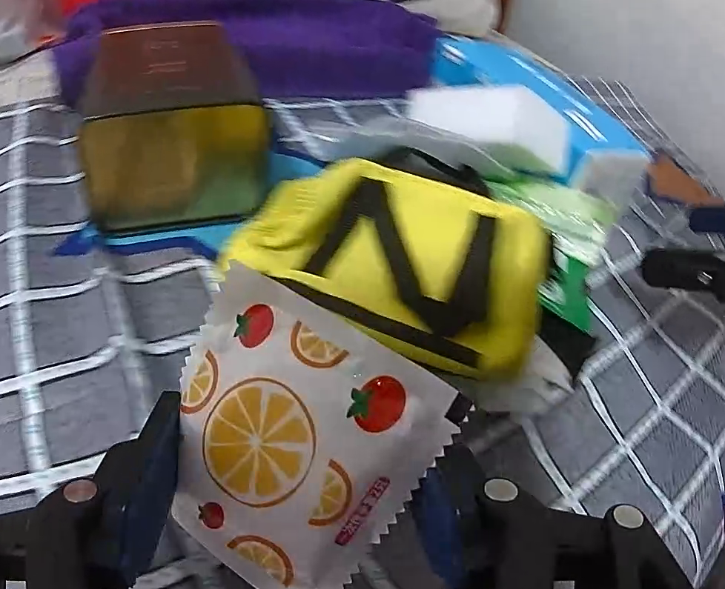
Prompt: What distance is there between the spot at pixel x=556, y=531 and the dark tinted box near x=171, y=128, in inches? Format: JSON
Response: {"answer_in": 6.9}

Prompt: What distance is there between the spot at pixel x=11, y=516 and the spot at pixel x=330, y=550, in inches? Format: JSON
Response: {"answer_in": 2.5}

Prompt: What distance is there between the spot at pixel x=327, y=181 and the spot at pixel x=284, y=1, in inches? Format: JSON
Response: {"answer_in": 14.6}

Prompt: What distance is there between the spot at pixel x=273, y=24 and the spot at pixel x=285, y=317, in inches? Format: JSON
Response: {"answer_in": 16.4}

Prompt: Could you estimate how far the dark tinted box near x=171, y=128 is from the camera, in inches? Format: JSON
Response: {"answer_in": 6.1}

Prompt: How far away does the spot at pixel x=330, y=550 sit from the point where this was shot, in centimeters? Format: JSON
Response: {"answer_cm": 8.5}

